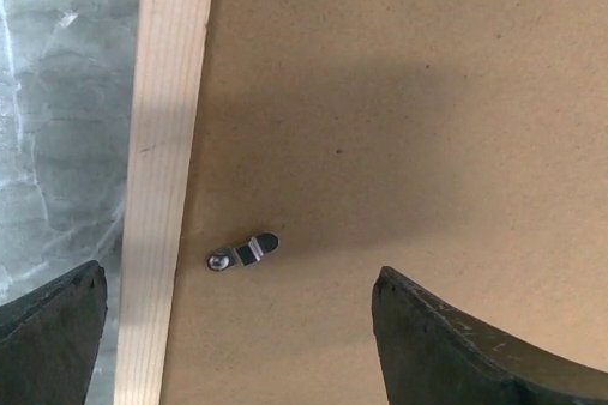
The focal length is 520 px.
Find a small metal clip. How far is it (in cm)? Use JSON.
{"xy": [263, 245], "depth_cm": 16.2}
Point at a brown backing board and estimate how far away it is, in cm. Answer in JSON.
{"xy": [485, 101], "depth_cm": 15.3}
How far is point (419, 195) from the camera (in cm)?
16.6
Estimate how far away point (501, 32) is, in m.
0.144
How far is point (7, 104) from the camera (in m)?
0.132
